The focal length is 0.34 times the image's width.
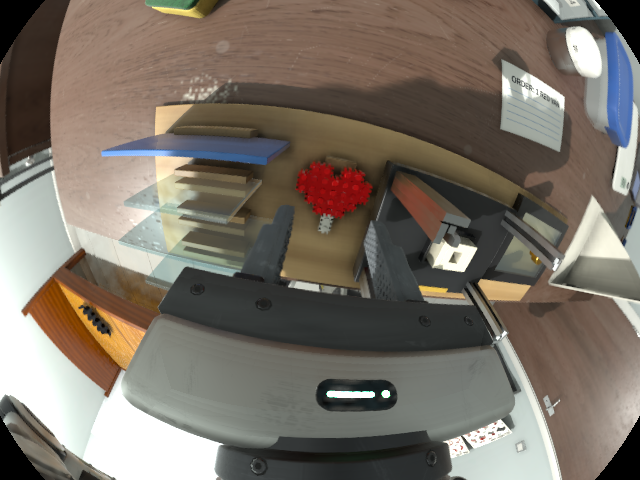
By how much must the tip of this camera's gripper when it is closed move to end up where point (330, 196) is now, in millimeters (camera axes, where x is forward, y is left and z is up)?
(17, -1, 24)

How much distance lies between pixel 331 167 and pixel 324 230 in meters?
0.053

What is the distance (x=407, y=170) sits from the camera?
0.153m

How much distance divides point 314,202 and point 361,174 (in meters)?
0.043

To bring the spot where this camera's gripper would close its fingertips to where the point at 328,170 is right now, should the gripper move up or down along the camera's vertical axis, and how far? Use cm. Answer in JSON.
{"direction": "up", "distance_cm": 4.1}

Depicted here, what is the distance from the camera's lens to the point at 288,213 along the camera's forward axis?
13.4cm

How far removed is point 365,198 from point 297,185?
54 millimetres

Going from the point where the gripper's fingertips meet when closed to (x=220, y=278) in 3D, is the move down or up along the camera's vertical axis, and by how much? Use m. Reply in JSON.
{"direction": "down", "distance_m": 0.022}

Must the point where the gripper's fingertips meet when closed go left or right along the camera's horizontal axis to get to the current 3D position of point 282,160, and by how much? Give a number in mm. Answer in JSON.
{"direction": "left", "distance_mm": 38}

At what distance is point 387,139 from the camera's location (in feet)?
0.522

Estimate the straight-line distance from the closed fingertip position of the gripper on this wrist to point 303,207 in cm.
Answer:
4.9

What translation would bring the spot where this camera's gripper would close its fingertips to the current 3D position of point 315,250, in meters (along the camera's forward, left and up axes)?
(0.063, 0.012, -0.021)

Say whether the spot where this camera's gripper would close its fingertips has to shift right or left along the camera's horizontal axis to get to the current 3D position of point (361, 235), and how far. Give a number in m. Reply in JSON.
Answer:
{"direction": "right", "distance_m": 0.032}

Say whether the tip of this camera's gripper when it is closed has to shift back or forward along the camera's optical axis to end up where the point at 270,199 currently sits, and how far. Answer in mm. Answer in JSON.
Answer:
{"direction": "forward", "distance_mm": 36}

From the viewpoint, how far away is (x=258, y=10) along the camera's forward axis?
105 millimetres

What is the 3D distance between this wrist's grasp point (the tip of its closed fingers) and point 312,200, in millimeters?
30

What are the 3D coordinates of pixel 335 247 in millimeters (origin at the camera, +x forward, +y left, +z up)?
(213, -15, -7)

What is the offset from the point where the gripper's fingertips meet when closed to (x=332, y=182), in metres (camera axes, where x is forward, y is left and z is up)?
(0.009, -0.002, 0.033)

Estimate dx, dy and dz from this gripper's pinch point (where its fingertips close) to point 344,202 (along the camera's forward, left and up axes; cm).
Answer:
(1.9, -1.2, 1.9)

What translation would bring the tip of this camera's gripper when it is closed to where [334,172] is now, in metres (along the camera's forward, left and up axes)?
(0.013, -0.004, 0.042)
